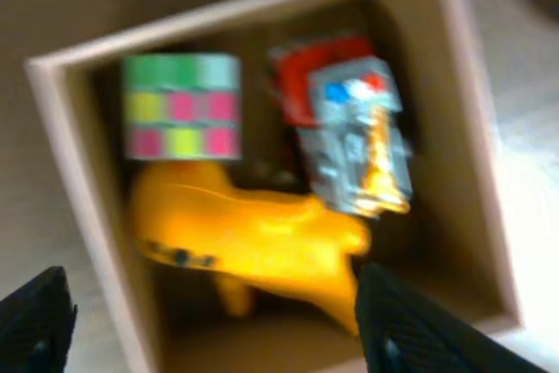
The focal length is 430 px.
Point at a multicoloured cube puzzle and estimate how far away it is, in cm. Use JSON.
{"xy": [181, 85], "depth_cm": 22.6}
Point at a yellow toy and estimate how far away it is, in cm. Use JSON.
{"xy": [274, 243], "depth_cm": 23.6}
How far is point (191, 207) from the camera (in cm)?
23.0
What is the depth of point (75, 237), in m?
0.295
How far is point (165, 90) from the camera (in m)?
0.226
